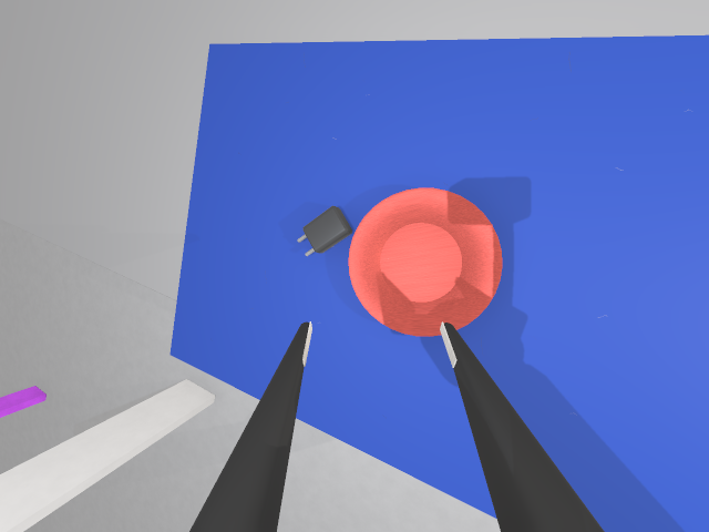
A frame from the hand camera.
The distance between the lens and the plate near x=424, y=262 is 26 centimeters.
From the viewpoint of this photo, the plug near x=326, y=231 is 27 centimeters away.
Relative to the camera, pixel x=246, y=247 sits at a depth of 33 centimeters.
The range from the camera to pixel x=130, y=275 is 41 centimeters.
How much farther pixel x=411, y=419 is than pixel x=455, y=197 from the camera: 4 centimeters.
